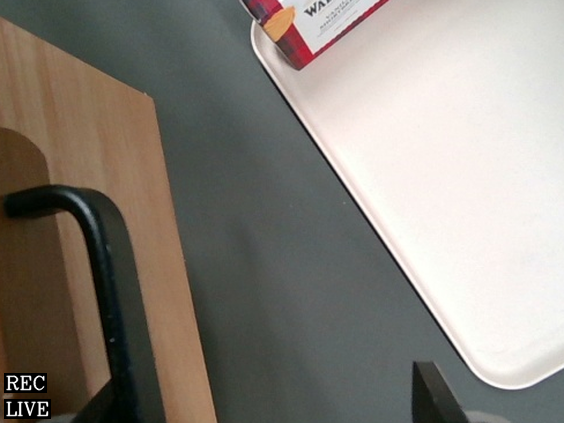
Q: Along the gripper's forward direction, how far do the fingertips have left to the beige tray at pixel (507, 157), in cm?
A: The approach depth from the fingertips to the beige tray at pixel (507, 157) is about 21 centimeters.
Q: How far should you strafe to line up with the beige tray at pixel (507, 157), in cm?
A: The TCP must translate sideways to align with the beige tray at pixel (507, 157), by 17 centimeters right.
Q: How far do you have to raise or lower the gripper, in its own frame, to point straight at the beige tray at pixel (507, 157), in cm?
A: In the gripper frame, the vertical correction needed to align with the beige tray at pixel (507, 157) is 7 centimeters up.
